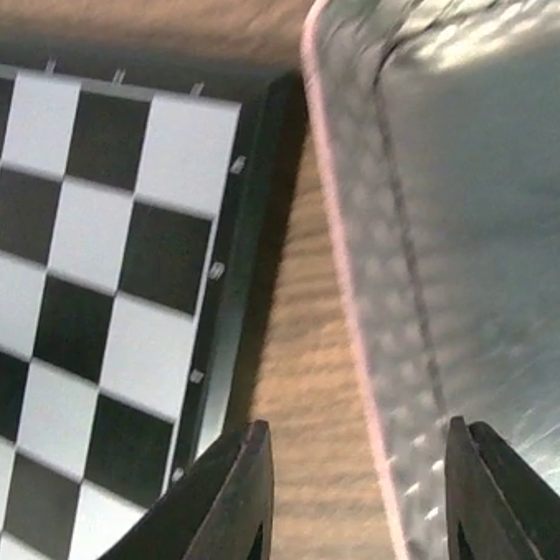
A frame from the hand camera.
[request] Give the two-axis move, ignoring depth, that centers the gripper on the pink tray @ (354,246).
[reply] 1 mm to the left; 8 mm up
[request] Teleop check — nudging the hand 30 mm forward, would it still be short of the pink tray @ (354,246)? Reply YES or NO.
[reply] YES
